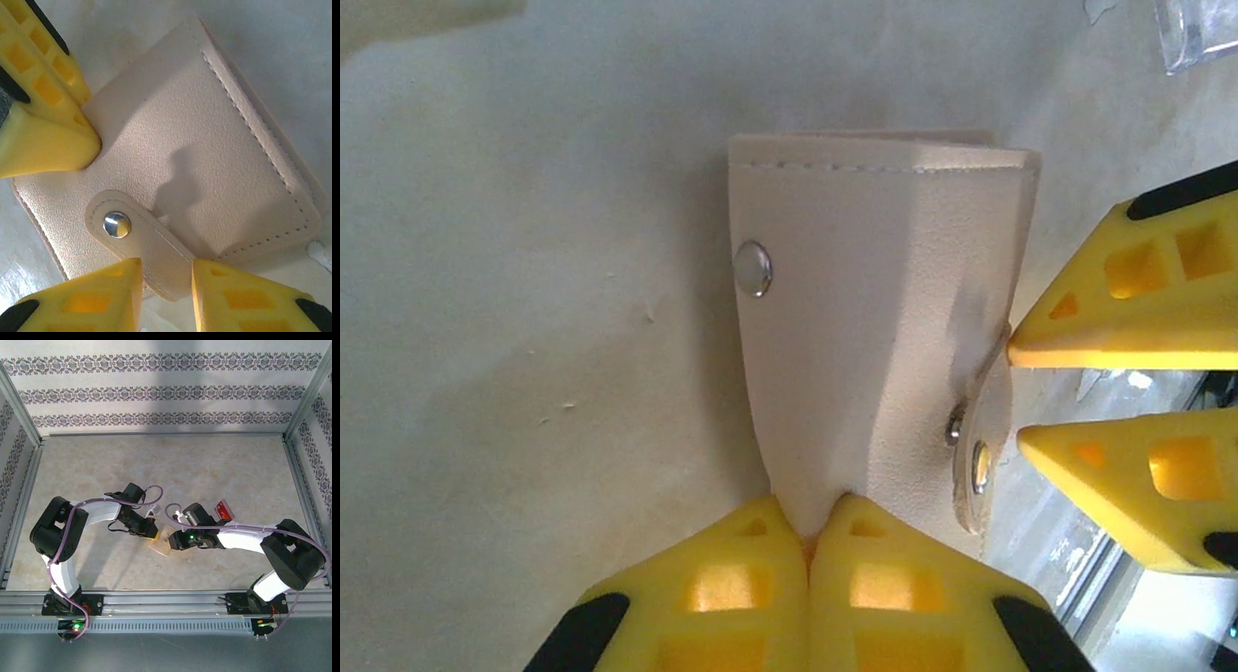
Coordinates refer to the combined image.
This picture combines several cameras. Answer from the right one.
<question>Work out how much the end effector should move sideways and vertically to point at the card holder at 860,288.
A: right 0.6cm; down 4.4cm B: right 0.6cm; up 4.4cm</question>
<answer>B: right 0.6cm; up 4.4cm</answer>
